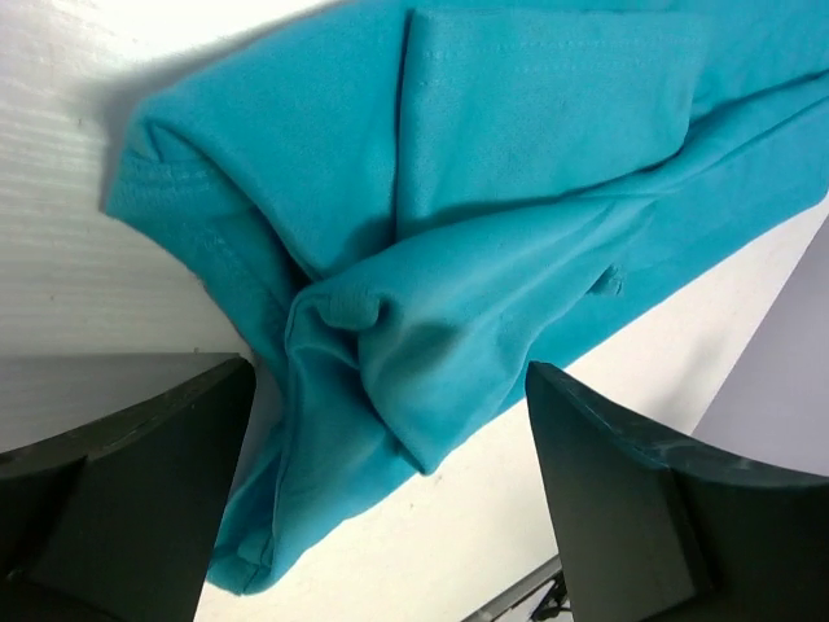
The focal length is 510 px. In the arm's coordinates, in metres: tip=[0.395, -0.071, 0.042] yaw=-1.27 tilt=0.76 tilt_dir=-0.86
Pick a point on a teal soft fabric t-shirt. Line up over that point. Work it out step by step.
Teal soft fabric t-shirt: pixel (424, 197)
Where the gripper would land: (386, 373)
Gap right in the picture: about 0.023 m
Gap up in the picture: about 0.045 m
Picture right, in the arm's axes = (cos(yaw), sin(yaw)) = (cos(-1.27), sin(-1.27)) = (0.296, -0.955)
Picture up, in the arm's axes = (-sin(yaw), cos(yaw)) = (0.955, 0.296)
Move = gap right * picture right + gap up * picture up = 0.023 * (0.296, -0.955) + 0.045 * (0.955, 0.296) = (0.050, -0.009) m
Target = tip + move = (0.395, -0.071) + (0.050, -0.009) = (0.445, -0.080) m
Distance to move = sqrt(0.050^2 + (-0.009)^2) = 0.051 m
Lined up before moving (within 0.02 m)? 0.051 >= 0.02, so no
